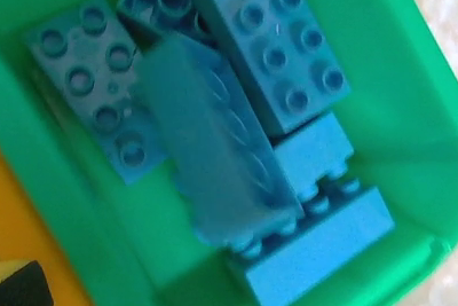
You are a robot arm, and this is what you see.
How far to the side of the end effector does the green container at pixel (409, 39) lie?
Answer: right: 4.4 centimeters
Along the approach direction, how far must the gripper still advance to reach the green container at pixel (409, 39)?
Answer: 6.7 centimeters
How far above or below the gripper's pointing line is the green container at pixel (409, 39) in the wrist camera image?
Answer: up: 3.4 centimeters
